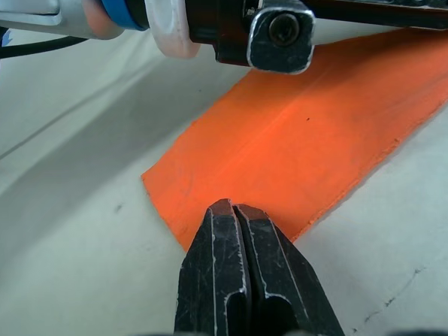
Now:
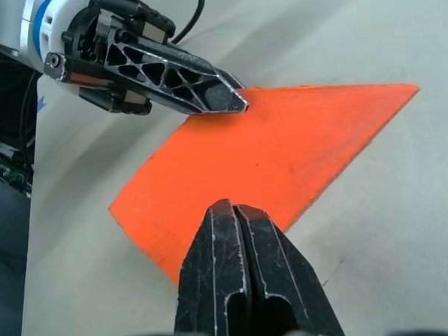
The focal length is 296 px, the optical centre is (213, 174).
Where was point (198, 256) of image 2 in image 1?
on the gripper
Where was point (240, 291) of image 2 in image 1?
on the gripper
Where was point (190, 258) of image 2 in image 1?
on the gripper
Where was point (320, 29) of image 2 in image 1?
out of view
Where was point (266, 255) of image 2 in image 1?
on the gripper
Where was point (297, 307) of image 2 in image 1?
on the gripper
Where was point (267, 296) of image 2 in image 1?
on the gripper
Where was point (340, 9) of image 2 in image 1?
out of view
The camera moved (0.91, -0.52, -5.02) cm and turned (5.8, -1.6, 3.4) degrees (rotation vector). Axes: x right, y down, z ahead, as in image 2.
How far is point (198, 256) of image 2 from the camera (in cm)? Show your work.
In image 1: it moves with the camera, so can't triangulate
Depth: about 6.6 cm
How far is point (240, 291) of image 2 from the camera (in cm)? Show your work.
In image 1: it moves with the camera, so can't triangulate
Depth: about 5.8 cm
